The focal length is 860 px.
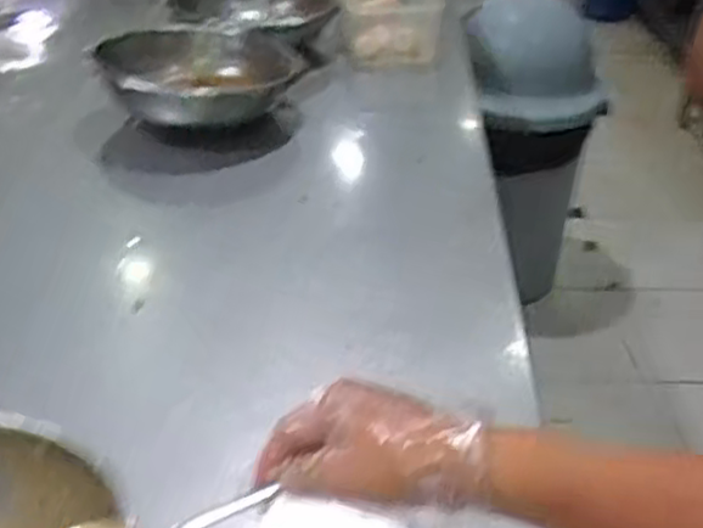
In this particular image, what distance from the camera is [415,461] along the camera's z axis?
1.339 ft

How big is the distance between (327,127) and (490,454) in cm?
98.9

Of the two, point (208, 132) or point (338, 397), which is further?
point (208, 132)

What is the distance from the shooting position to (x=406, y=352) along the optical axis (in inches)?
55.94

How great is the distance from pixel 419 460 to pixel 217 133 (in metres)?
0.87

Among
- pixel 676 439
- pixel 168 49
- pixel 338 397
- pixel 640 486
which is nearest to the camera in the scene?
pixel 640 486

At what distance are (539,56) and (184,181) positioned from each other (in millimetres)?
1534

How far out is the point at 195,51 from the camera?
4.269 feet

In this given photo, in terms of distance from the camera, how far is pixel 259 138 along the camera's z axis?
1.25 m

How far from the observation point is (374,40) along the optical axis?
4.771 ft

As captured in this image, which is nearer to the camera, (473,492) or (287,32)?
(473,492)

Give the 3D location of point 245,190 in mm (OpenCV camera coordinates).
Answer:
(-139, -96, 1133)

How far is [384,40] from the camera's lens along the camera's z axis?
1457 mm

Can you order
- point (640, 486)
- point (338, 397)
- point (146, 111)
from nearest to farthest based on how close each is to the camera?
point (640, 486) < point (338, 397) < point (146, 111)

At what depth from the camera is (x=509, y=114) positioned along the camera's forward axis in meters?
1.95

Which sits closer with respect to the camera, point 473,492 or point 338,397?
point 473,492

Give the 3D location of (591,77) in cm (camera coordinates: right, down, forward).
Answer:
(75.7, -58.9, 267.6)

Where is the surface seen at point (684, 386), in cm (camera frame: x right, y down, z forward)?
(87.7, 32.2, 223.4)

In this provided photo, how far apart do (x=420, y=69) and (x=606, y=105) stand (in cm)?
96.9

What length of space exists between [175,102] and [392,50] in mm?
449

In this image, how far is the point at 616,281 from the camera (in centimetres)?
262.8

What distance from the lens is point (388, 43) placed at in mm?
1461

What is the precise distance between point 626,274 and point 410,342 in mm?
1480
